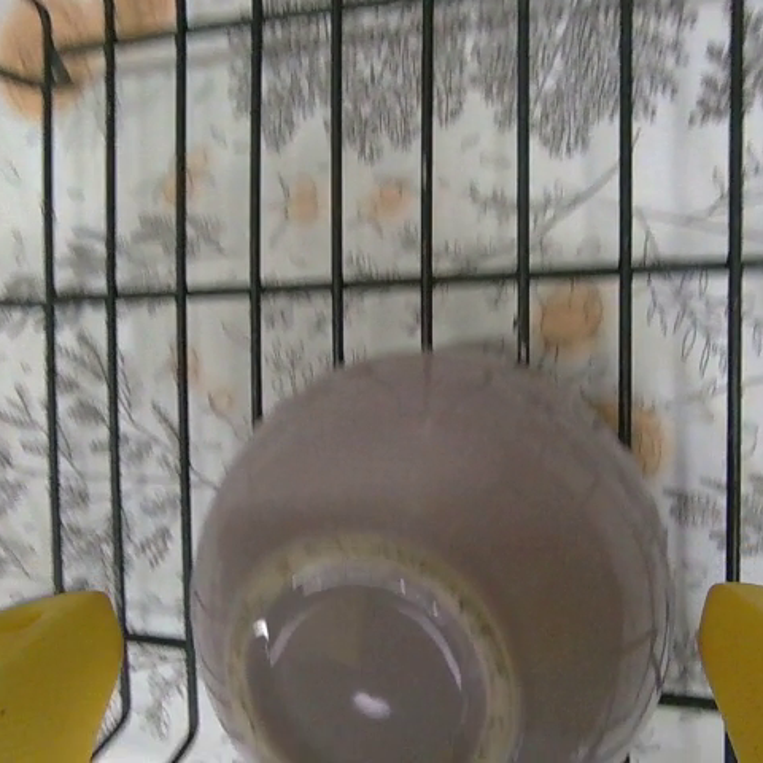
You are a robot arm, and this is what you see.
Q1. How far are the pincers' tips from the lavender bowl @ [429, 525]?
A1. 2.0 centimetres from the fingertips.

